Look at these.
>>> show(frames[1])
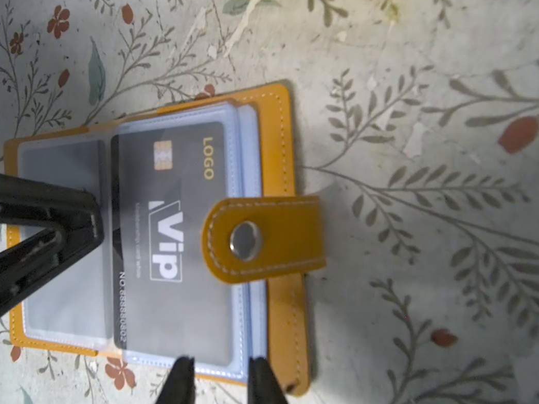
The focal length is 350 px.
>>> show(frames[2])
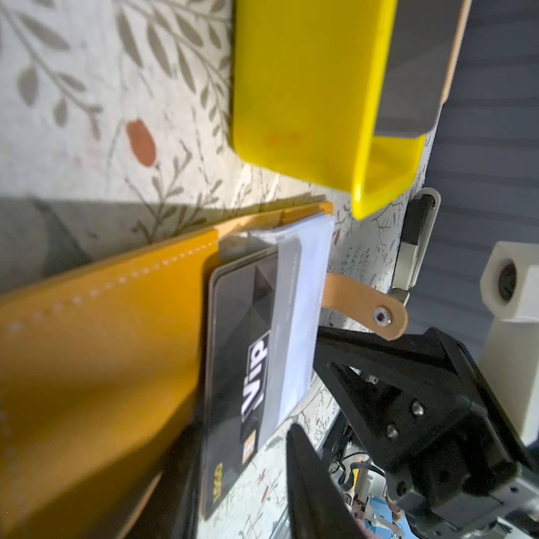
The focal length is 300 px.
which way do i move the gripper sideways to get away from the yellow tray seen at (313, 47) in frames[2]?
left
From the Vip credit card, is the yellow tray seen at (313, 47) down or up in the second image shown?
up
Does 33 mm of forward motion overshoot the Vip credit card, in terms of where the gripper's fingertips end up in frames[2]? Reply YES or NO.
YES
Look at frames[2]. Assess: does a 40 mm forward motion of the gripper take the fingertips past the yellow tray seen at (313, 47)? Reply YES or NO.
YES
